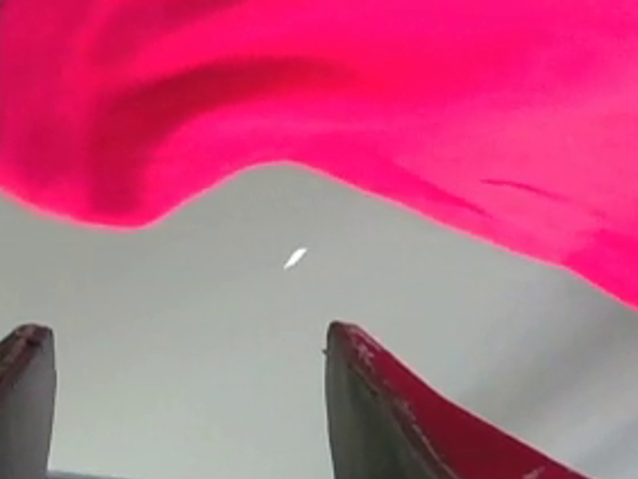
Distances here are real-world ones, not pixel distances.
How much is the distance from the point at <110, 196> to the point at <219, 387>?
approx. 15.8 cm
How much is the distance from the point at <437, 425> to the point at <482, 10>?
approx. 14.1 cm
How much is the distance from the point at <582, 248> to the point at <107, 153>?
approx. 23.9 cm
